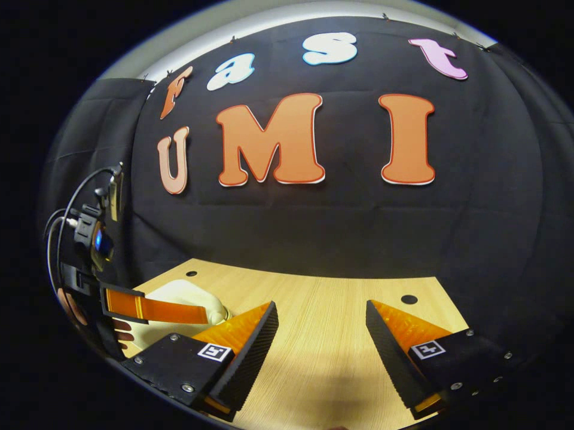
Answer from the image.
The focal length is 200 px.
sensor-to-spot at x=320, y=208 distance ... 55.8 cm
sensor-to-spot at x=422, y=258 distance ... 49.8 cm
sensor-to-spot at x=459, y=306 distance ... 47.4 cm
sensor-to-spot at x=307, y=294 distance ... 57.2 cm
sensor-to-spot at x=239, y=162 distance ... 60.0 cm
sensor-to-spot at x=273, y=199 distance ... 60.0 cm
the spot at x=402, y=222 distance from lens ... 48.6 cm
